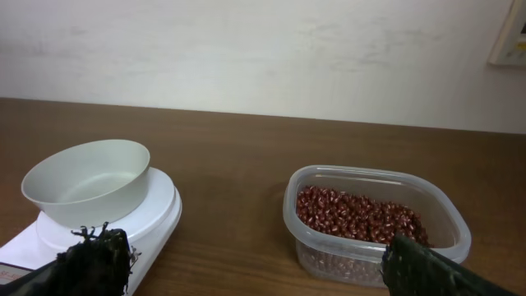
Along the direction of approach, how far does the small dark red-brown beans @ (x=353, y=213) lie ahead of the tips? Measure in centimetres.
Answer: The small dark red-brown beans @ (x=353, y=213): 15.1 centimetres.
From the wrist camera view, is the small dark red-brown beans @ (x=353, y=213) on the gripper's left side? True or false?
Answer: False
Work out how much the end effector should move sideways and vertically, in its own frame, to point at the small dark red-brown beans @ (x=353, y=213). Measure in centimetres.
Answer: Move the gripper 9.5 centimetres right and 10.4 centimetres down.
